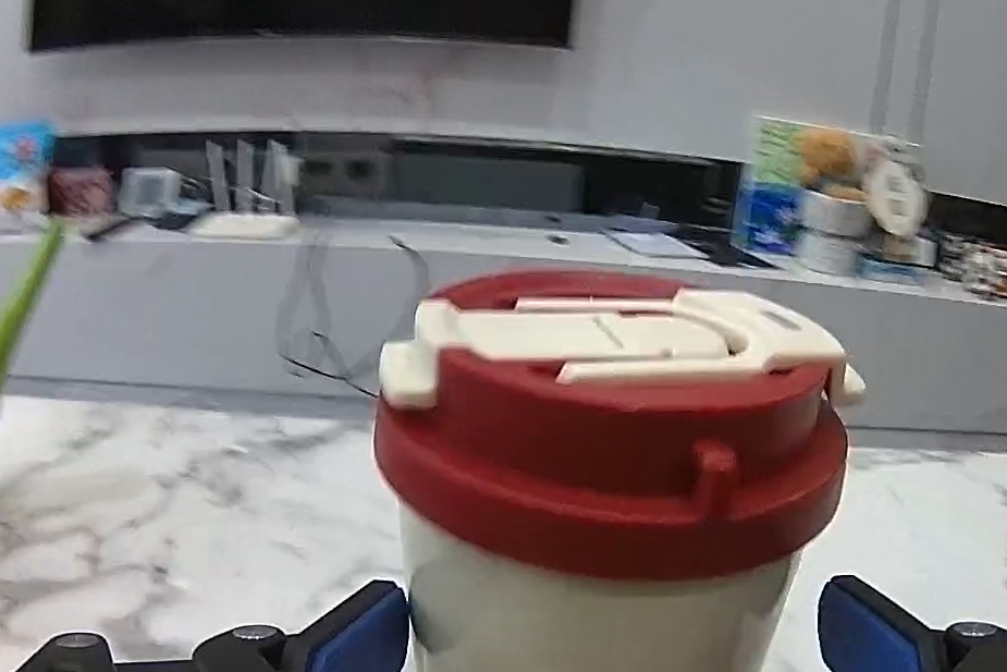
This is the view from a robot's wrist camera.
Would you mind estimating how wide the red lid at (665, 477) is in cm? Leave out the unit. 2.5
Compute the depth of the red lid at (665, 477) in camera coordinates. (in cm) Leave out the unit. 10.4
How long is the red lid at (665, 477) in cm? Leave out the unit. 6.9
